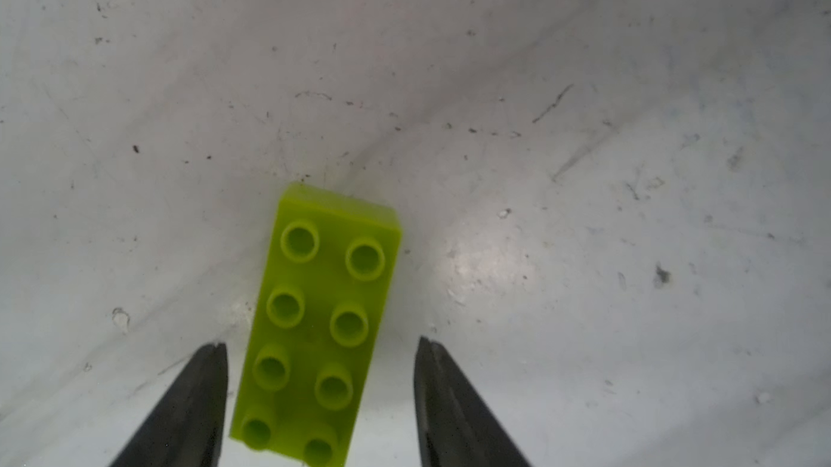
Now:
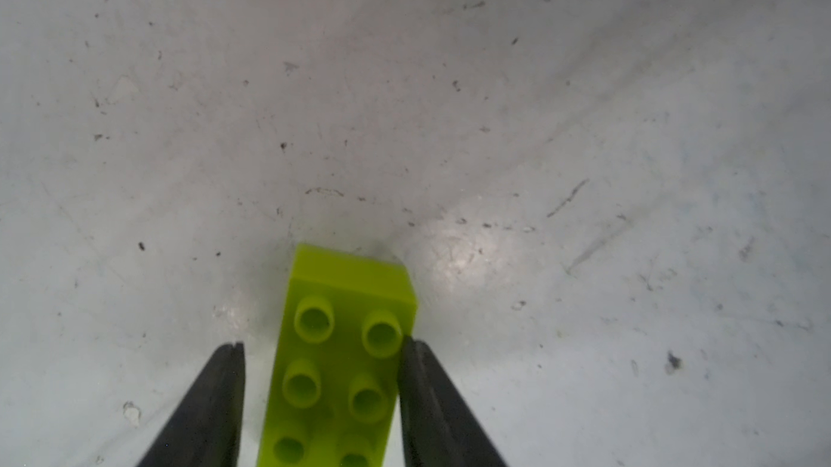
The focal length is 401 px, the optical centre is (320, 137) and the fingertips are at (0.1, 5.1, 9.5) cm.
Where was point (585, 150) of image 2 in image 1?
[570, 54]
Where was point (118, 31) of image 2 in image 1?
out of view
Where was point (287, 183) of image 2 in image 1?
[278, 87]
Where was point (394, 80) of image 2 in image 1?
out of view
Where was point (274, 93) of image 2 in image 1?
out of view
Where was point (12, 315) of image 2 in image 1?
[10, 217]
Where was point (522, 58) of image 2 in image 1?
out of view
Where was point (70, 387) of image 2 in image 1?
[62, 291]
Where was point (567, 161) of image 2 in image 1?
[552, 65]
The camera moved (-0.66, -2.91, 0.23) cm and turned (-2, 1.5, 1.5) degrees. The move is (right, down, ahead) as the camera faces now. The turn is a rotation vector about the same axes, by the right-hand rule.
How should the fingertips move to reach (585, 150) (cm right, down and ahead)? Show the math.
In image 1: (570, 54)
Lens distortion: small
Without the rotation = (570, 54) rotated by (2, -1.5, -1.5) degrees = (555, 34)
Shift in y = 34 - 150 = -116 px
Pixels from centre = 34 - 137 = -103 px
Depth = (focal length * move down - pixels from centre * move ahead) / shift = (401 * (-2.91) - (-103) * 0.23) / (-116) = (-1166.91 - (-23.69)) / (-116) = -1143.22 / (-116) = 9.9 cm
Right of the camera = (x - centre x) * depth / focal length = (585 - 320) * 9.9 / 401 = 6.5 cm
Down from the camera = (y - centre y) * depth / focal length = (150 - 137) * 9.9 / 401 = 0.3 cm
From the fingertips = (right, down, depth) - fingertips = (6.5, 0.3, 9.9) - (0.1, 5.1, 9.5) = (6.4, -4.8, 0.4) cm
Would closing now pinch that exact spot? no
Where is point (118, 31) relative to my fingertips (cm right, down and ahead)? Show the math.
In image 1: out of view, so can't triangulate
Depth by eye: about 11.0 cm
Right of the camera: about -5.5 cm
Down from the camera: about -2.7 cm
From the fingertips = (right, down, depth) - fingertips = (-5.5, -2.7, 11.0) - (0.1, 5.1, 9.5) = (-5.6, -7.8, 1.5) cm
Would closing now pinch that exact spot? no
